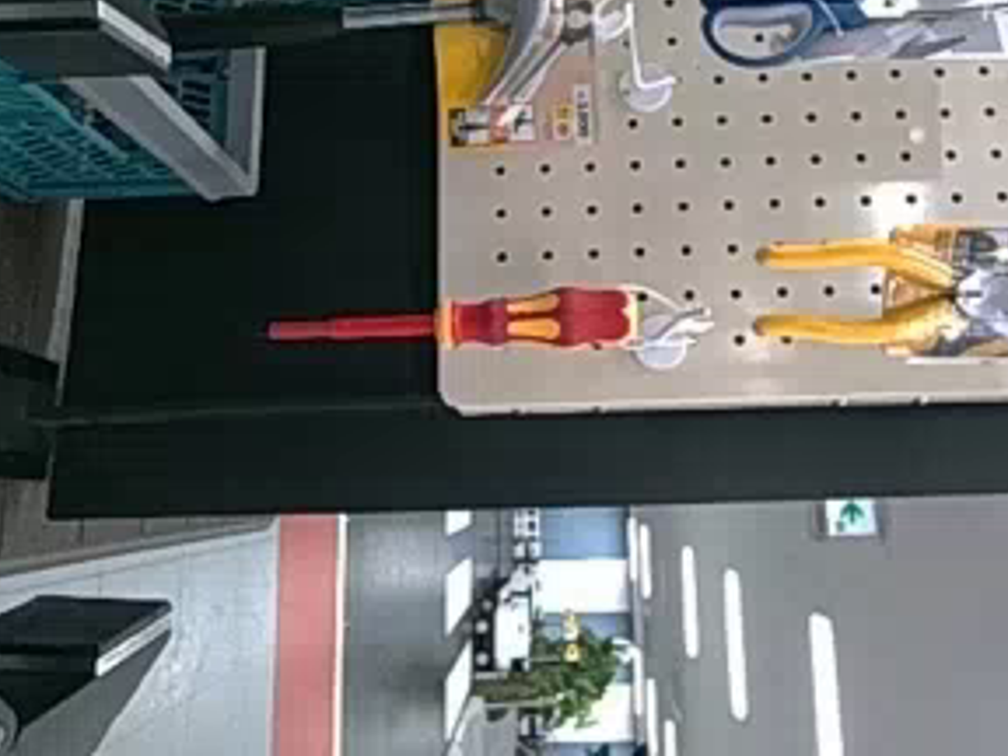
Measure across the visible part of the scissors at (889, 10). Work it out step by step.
True size ≈ 15.8 cm
Edge pixels: (705, 10), (995, 10)
Size in the image = 995 - 705 = 290 px
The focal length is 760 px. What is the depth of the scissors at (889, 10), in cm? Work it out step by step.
Distance from the camera = focal length × true size / size in the image = 760 × 15.8 / 290 = 41.4 cm
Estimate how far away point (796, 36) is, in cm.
41.2
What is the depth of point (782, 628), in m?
2.734
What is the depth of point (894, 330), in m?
0.376
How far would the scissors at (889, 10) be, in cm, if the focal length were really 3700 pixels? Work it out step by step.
Distance from the camera = focal length × true size / size in the image = 3700 × 15.8 / 290 = 201.6 cm
